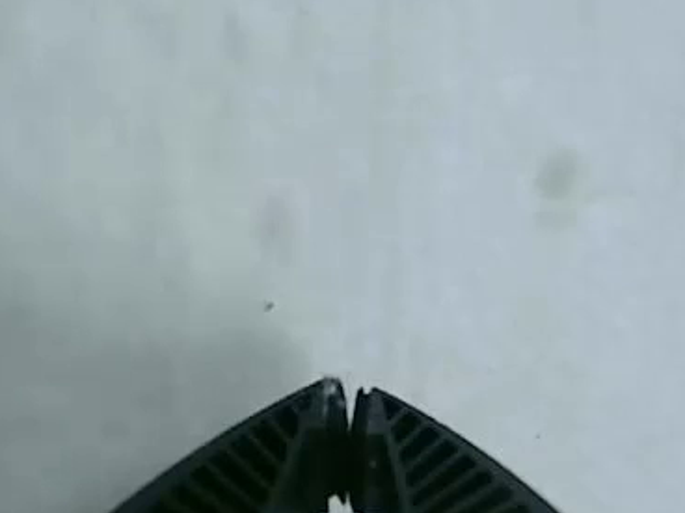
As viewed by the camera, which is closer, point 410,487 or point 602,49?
point 410,487

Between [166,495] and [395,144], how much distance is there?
0.330 feet

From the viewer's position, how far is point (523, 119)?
7.43 inches

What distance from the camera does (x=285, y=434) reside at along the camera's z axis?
0.116m

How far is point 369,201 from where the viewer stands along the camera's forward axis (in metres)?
0.178

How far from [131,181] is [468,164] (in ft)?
0.235

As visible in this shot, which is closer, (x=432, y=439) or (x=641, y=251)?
(x=432, y=439)

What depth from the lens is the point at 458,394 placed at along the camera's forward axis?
183 mm

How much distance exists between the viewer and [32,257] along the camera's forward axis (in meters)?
0.159

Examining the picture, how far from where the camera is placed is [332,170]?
6.91 inches

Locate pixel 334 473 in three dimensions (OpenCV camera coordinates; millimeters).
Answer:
(-1, 32, 123)

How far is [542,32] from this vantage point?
0.186 m

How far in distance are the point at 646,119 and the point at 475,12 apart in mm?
50

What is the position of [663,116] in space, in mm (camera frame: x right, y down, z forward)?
(76, -33, 199)

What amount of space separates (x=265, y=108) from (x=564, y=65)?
70 mm

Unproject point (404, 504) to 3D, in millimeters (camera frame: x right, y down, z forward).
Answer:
(7, 30, 101)

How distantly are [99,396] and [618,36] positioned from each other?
0.137 meters

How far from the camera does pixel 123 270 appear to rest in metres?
0.163

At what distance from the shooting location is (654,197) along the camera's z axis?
19.8cm

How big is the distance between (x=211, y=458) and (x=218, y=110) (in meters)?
0.082
